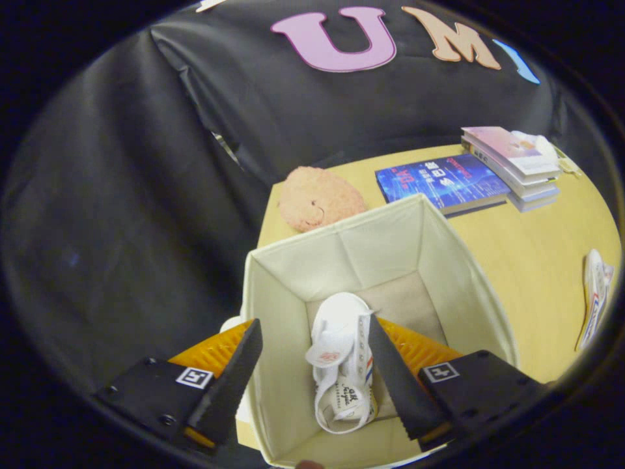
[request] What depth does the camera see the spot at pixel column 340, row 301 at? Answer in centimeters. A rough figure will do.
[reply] Around 29 centimeters.
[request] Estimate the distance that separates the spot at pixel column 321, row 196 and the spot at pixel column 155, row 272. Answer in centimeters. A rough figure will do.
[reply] Around 46 centimeters.
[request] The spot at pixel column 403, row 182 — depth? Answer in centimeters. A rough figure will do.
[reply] Around 39 centimeters.
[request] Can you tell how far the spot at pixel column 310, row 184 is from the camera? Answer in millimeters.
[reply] Around 396 millimeters.
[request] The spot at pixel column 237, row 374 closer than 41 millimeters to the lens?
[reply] No.
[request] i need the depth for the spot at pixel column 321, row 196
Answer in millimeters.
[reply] Around 384 millimeters.
